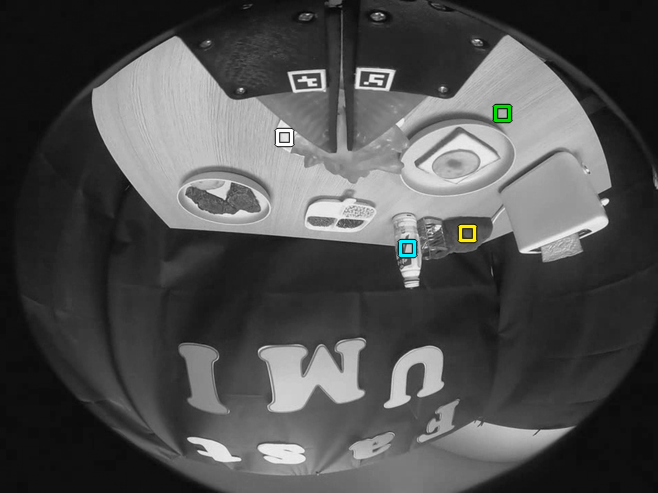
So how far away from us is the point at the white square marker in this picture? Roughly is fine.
The point at the white square marker appears at a camera distance of 10 in.
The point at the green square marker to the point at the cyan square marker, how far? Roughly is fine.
The estimated distance from the point at the cyan square marker to the point at the green square marker is 16 in.
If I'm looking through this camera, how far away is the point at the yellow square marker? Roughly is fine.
The range from the camera to the point at the yellow square marker is 21 in.
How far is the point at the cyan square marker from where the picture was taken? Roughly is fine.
The point at the cyan square marker has a depth from the camera of 20 in.
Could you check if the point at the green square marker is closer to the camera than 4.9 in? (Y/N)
N
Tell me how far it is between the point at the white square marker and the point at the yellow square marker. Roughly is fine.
The Euclidean distance from the point at the white square marker to the point at the yellow square marker measures 21 in.
